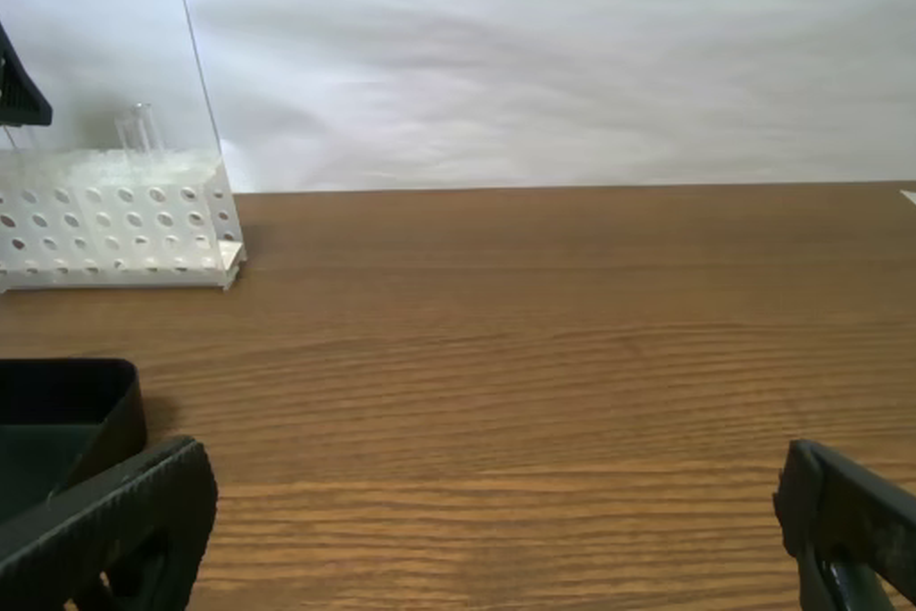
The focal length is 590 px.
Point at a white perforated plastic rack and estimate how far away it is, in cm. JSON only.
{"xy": [86, 217], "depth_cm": 42.4}
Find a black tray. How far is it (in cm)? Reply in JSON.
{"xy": [61, 404], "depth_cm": 33.1}
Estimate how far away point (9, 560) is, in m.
0.062
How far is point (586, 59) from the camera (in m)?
0.562
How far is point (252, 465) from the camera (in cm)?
31.3
